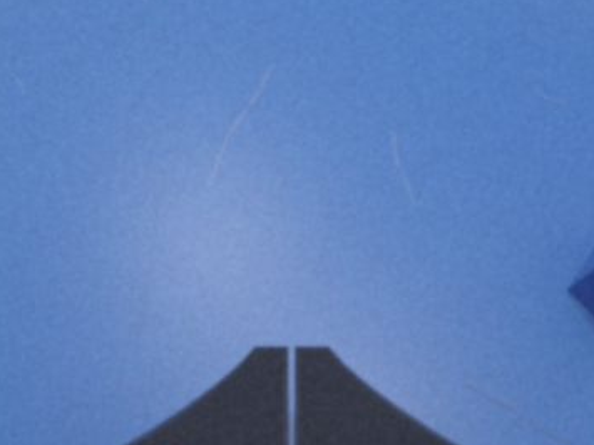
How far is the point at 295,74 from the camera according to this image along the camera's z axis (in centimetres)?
13.6

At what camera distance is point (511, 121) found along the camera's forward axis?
0.130m

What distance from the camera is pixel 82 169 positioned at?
0.396ft

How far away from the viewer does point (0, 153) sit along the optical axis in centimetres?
12.4

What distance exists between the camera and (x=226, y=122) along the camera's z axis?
5.02 inches

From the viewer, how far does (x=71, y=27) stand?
0.149 metres

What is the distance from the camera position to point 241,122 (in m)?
0.127

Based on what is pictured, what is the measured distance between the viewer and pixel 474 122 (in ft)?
0.424

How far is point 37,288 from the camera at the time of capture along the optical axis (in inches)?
4.12
